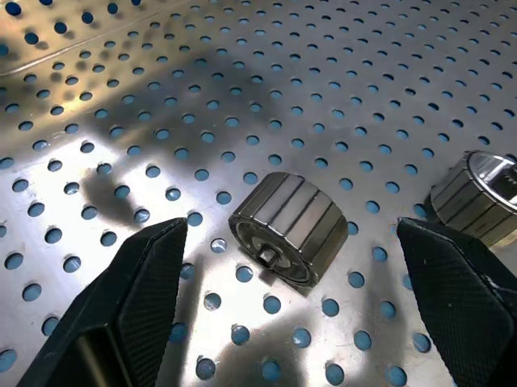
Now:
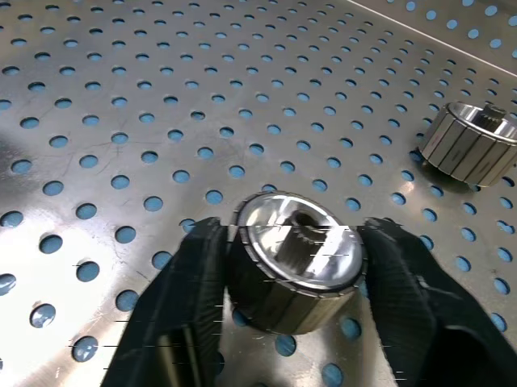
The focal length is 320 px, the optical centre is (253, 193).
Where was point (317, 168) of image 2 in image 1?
[511, 150]
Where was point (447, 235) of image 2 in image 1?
out of view
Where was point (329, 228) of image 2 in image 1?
out of view
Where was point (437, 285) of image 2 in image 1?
on the gripper
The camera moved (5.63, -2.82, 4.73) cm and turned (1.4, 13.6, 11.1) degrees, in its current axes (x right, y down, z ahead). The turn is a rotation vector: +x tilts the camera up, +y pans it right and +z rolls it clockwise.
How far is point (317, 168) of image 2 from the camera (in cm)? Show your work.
Same point in image 1: (511, 150)
Lens distortion: small
With the camera's turn undone = (511, 150) rotated by (-1.4, -13.6, -11.1) degrees = (394, 128)
Disparity in x = 394 - 317 = 77 px
Pixels from centre = 394 - 253 = 141 px
Depth = (focal length · move right - pixels from centre · move ahead) / disparity = (320 · 5.63 - 141 · 4.73) / 77 = (1801.6 - 666.93) / 77 = 1134.67 / 77 = 14.7 cm
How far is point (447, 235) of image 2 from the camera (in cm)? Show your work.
Same point in image 1: out of view, so can't triangulate
Depth ≈ 13.2 cm
